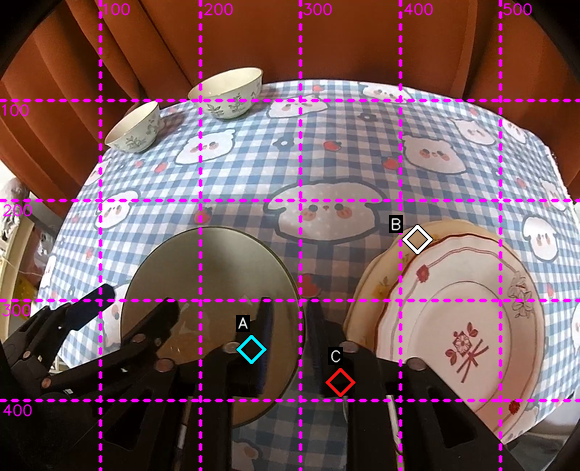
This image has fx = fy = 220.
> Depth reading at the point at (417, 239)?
About 0.149 m.
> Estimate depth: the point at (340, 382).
About 0.065 m.
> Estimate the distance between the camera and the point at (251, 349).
About 0.079 m.
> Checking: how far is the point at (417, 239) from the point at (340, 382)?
About 0.127 m.
